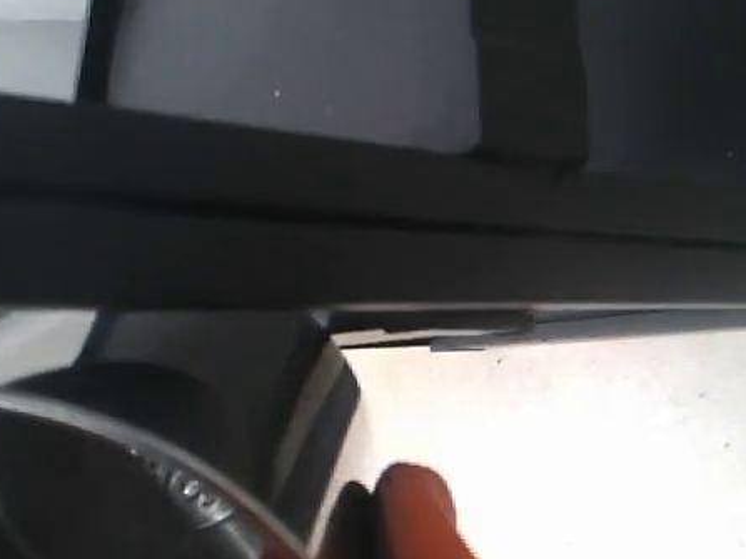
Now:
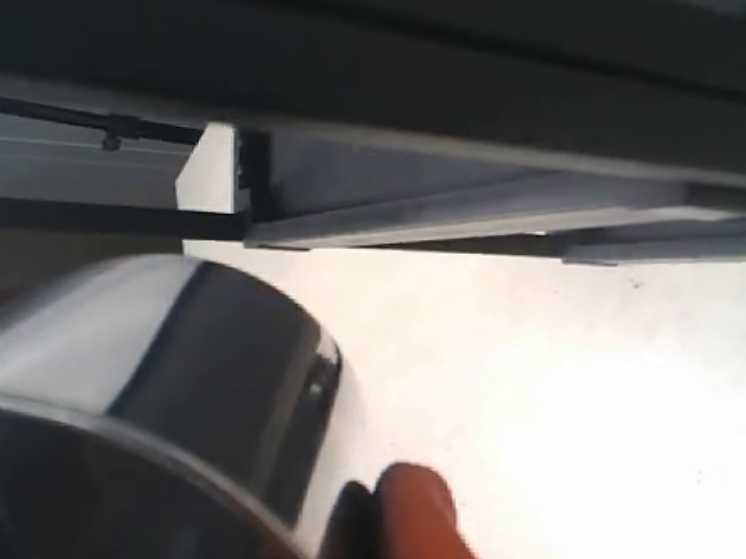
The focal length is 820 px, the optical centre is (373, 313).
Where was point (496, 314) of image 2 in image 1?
[377, 397]
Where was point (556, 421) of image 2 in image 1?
hidden
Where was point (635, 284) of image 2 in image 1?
[498, 361]
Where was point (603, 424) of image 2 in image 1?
[482, 502]
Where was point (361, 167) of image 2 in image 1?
hidden
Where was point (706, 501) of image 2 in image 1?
out of view
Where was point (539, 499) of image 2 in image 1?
out of view
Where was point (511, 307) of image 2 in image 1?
[390, 389]
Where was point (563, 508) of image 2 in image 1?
out of view
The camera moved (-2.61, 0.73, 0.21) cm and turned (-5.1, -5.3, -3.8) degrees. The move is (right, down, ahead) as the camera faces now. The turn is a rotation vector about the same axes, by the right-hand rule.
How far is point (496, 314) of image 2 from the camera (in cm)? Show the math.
Same point in image 1: (377, 397)
Lens distortion: small
With the camera's turn undone = (377, 397) rotated by (5.1, 5.3, 3.8) degrees = (450, 327)
Disparity in x = 450 − 496 = -46 px
Pixels from centre = 450 − 373 = 77 px
Depth = (focal length × move right − pixels from centre × move ahead) / disparity = (820 × (-2.61) − 77 × 0.21) / (-46) = (-2140.2 − 16.17) / (-46) = -2156.37 / (-46) = 46.9 cm
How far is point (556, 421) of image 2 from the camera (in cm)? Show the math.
Same point in image 1: hidden, so can't triangulate
Depth by eye ≈ 42.5 cm
